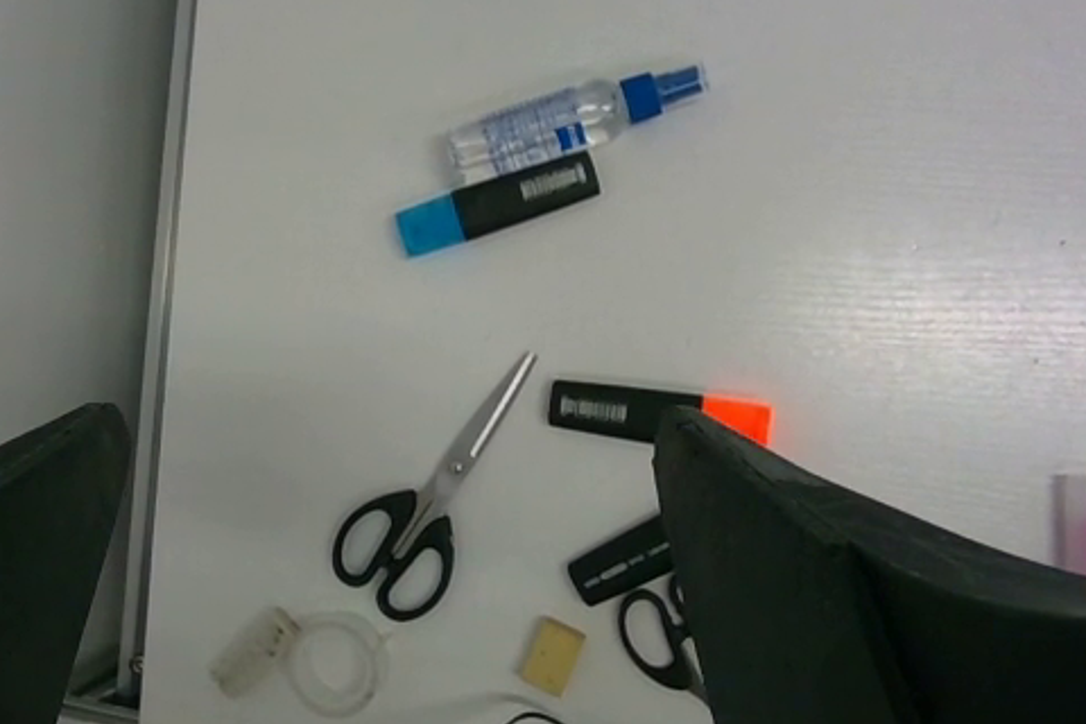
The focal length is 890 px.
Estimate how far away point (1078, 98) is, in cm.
39.7
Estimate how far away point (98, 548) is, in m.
0.139
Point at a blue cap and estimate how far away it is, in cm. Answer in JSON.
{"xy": [431, 227], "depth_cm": 45.9}
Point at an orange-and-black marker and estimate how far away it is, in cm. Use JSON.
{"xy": [591, 408], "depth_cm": 43.6}
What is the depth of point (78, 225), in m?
0.549
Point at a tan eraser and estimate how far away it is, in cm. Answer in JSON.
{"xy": [557, 645], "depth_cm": 43.7}
